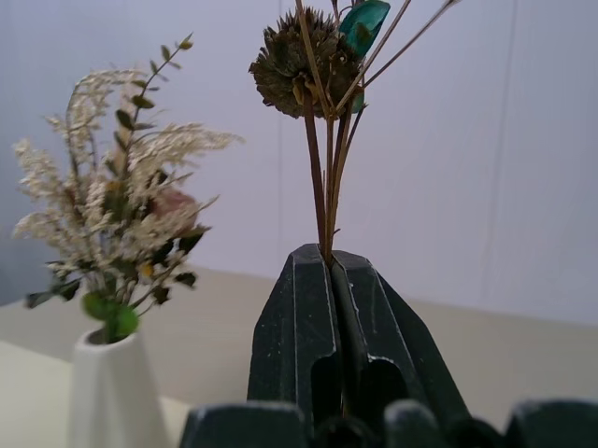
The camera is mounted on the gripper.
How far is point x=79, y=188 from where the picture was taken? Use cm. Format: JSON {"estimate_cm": 25.2}
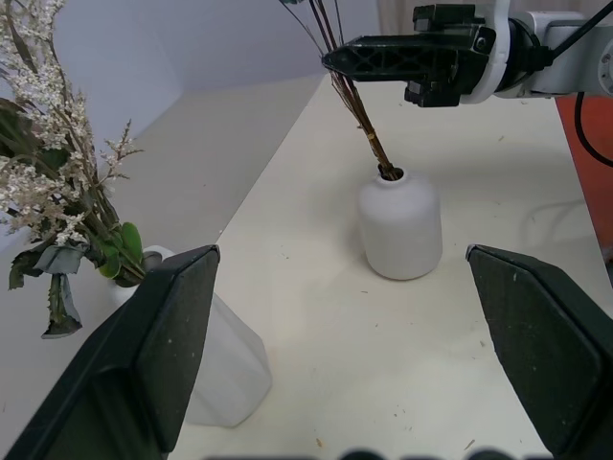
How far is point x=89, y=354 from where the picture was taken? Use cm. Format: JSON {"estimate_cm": 6.1}
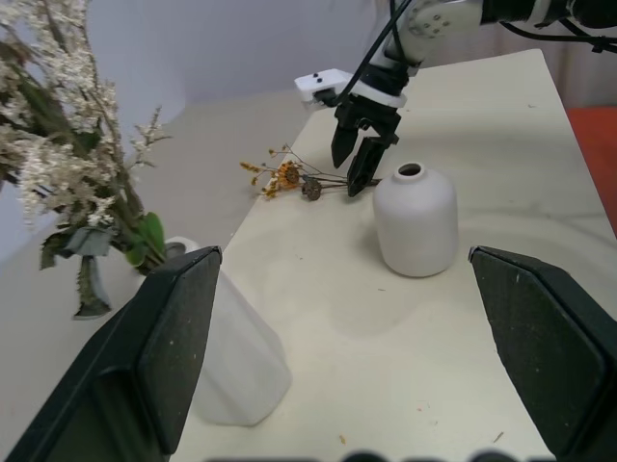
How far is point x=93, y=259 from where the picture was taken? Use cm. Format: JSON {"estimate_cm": 18.0}
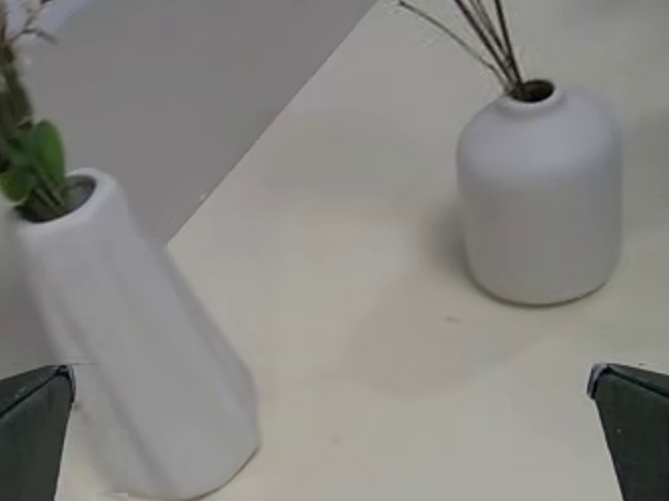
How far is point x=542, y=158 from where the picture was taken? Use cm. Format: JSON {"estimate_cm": 34.4}
